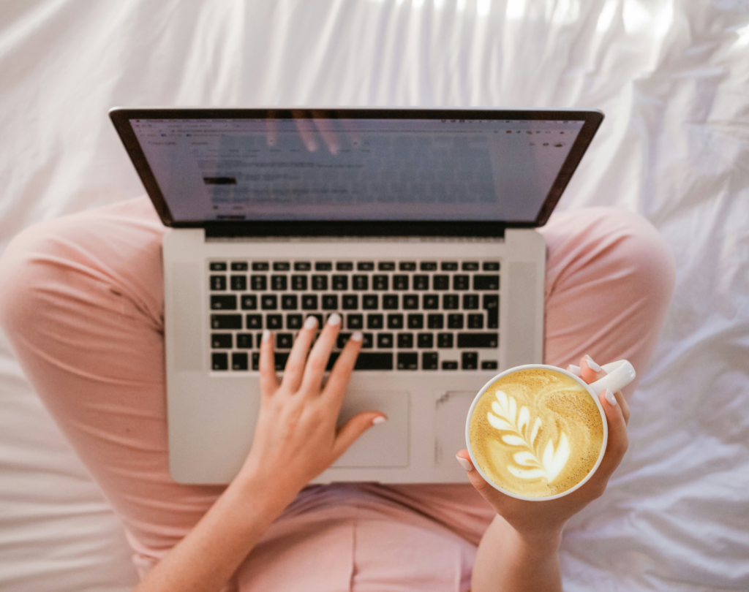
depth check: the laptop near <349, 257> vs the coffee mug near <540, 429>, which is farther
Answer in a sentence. The laptop, it's more distant.
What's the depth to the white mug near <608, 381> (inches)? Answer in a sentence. It's about 15.0 inches away.
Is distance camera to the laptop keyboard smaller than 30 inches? Yes.
